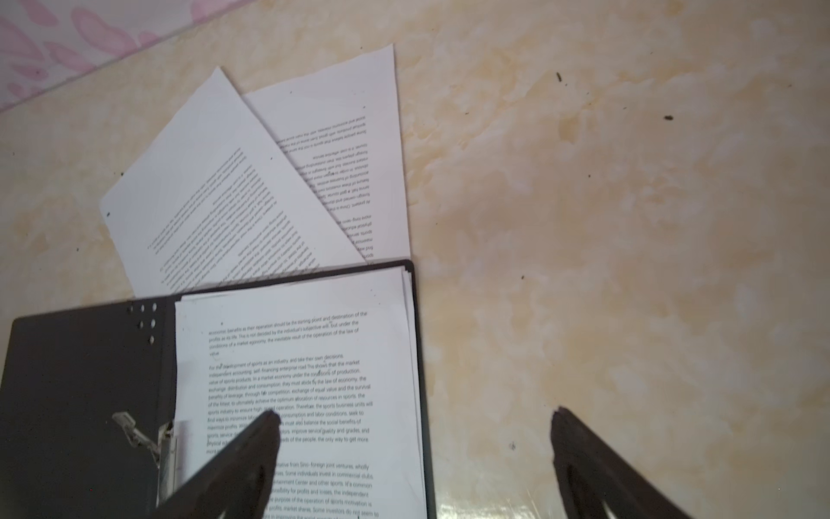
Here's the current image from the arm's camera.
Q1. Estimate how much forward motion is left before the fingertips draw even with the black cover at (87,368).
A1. Approximately 15.9 centimeters

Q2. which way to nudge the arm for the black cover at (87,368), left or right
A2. Left

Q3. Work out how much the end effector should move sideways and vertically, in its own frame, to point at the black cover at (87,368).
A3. 32.7 centimeters to the left, 13.6 centimeters down

